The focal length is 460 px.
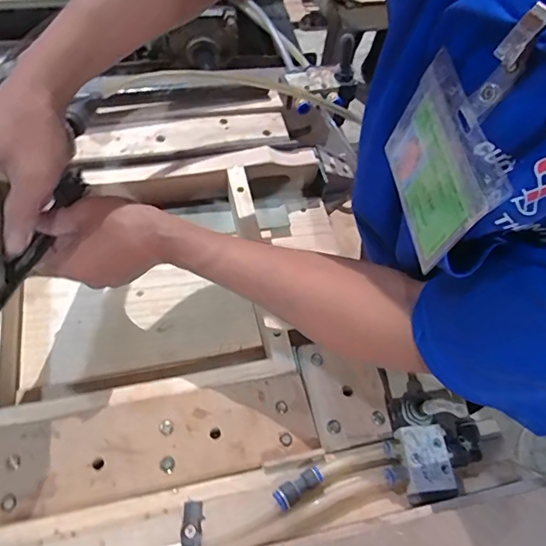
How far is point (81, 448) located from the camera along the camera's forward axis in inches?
15.33

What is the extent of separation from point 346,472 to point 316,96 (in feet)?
1.506

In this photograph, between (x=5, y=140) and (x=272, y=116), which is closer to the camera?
(x=5, y=140)

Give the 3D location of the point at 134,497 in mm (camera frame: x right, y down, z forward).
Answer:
(-110, 177, 366)

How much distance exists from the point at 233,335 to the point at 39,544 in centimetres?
25.2

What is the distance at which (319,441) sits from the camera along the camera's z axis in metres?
0.400

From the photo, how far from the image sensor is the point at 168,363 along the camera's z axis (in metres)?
0.494

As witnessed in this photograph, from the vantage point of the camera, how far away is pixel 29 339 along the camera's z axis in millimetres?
495

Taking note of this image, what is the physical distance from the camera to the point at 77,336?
0.500 m

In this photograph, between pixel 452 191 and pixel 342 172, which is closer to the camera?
pixel 452 191

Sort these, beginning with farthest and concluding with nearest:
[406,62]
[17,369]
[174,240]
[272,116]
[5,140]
[272,116], [17,369], [174,240], [5,140], [406,62]

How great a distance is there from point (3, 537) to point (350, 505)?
0.264m

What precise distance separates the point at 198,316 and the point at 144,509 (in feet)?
0.702

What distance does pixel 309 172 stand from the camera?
612 mm

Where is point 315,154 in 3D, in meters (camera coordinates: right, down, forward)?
(0.056, -0.157, 0.613)

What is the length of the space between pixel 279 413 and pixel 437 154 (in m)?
0.265

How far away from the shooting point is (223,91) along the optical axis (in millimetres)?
615

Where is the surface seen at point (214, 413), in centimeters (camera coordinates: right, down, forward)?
(-5.2, 12.6, 41.5)

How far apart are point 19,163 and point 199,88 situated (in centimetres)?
32.1

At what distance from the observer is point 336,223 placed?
2.071ft

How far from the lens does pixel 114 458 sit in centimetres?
38.9

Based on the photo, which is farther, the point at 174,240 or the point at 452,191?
the point at 174,240

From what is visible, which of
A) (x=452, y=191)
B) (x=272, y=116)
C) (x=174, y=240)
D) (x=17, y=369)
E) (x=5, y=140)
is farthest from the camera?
(x=272, y=116)
